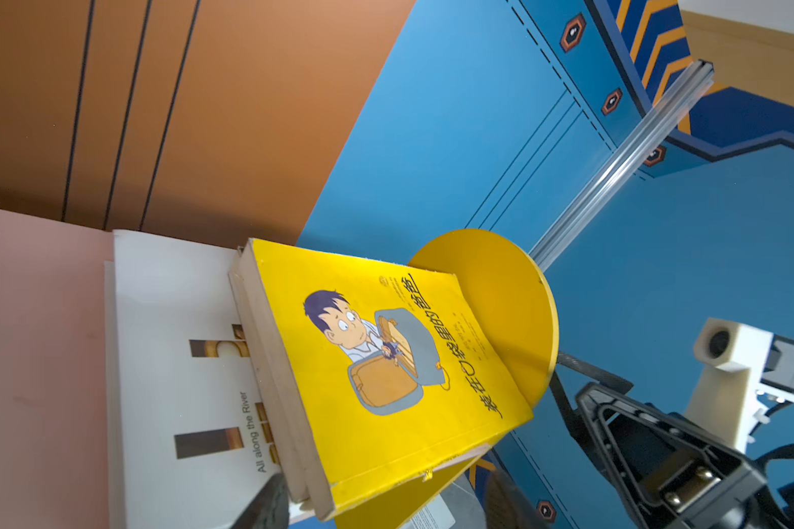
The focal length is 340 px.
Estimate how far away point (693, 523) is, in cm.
19.3
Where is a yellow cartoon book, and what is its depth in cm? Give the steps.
Location: (396, 394)
Edges: (328, 253), (422, 476)
Size in pixels = √((422 - 328)² + (476 - 253)²) = 242 px
Physical size ≈ 14.6 cm
Distance = focal length · physical size / size in pixels = 340 · 14.6 / 242 = 20.5 cm
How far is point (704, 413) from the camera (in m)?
0.234
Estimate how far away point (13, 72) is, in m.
0.307
